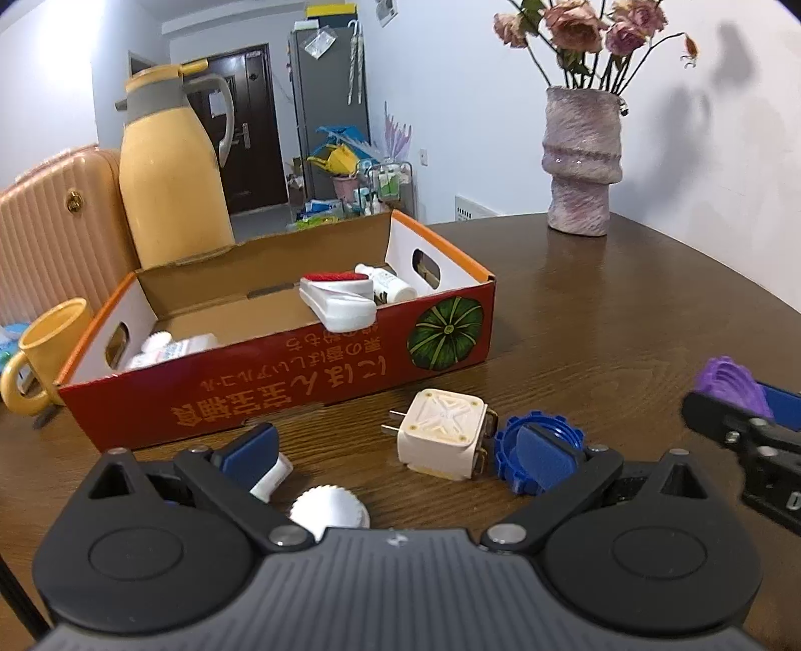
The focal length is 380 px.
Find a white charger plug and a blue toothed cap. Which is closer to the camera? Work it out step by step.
White charger plug: pixel (441, 435), depth ≈ 18.9 cm
Blue toothed cap: pixel (538, 458), depth ≈ 11.9 cm
Compare the depths: 11.9 < 18.9
Closer: blue toothed cap
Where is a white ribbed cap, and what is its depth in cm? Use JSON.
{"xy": [330, 508], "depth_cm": 17.1}
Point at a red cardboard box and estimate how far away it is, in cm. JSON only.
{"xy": [281, 380], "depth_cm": 23.2}
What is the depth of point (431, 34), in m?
1.24
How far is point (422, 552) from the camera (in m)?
0.06
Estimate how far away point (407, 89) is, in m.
1.68
